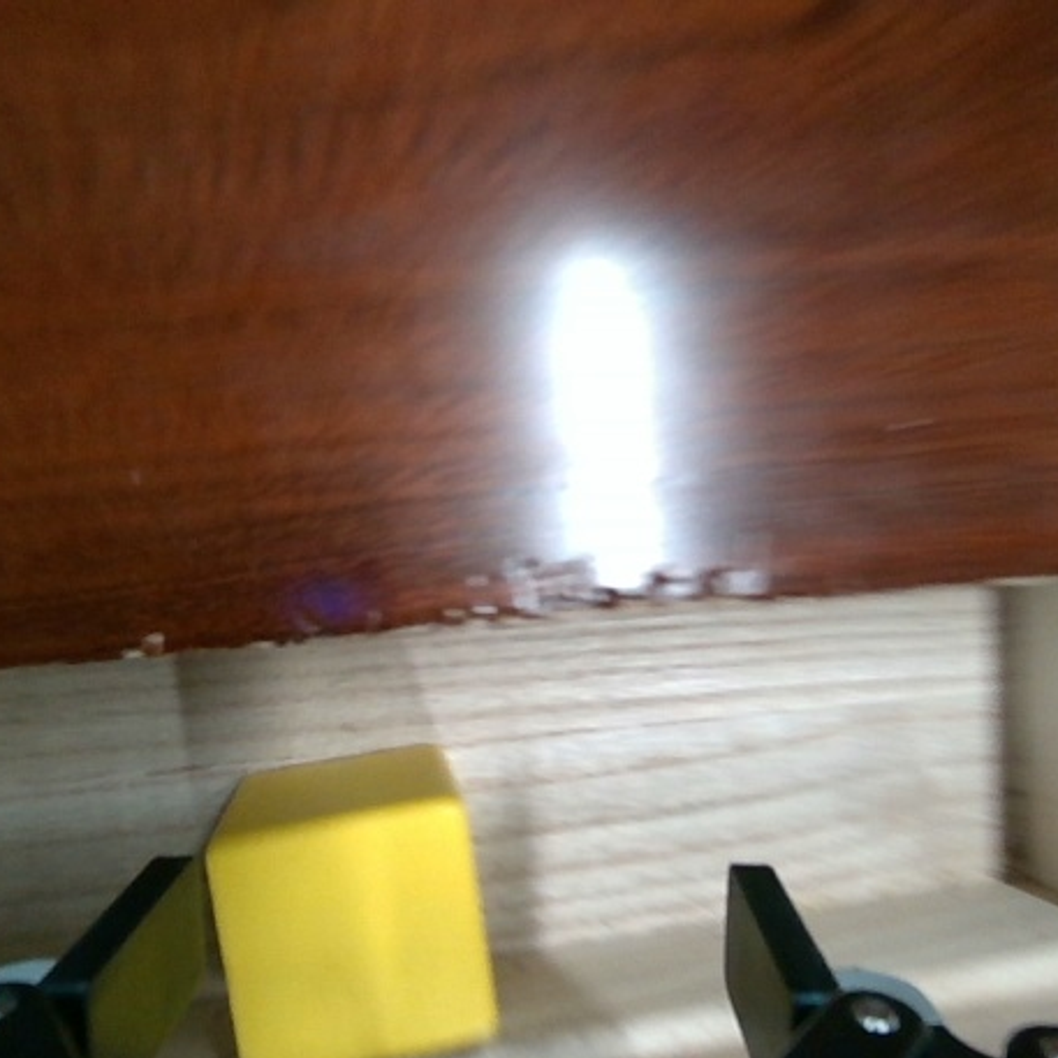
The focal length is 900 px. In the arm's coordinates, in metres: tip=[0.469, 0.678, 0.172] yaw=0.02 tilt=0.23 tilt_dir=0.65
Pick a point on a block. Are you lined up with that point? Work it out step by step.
Block: at (353, 917)
Spot straight below the gripper: (463, 863)
Gap right in the picture: about -0.021 m
Gap up in the picture: about -0.010 m
Picture right, in the arm's axes = (cos(yaw), sin(yaw)) = (cos(0.02), sin(0.02)) = (1.000, 0.020)
Picture up, in the arm's axes = (-sin(yaw), cos(yaw)) = (-0.020, 1.000)
Move = gap right * picture right + gap up * picture up = -0.021 * (1.000, 0.020) + (-0.010) * (-0.020, 1.000) = (-0.021, -0.010) m
Target = tip + move = (0.469, 0.678) + (-0.021, -0.010) = (0.448, 0.668) m
Distance to move = sqrt((-0.021)^2 + (-0.010)^2) = 0.023 m
Lined up (within 0.02 m)? 0.023 >= 0.02, so no
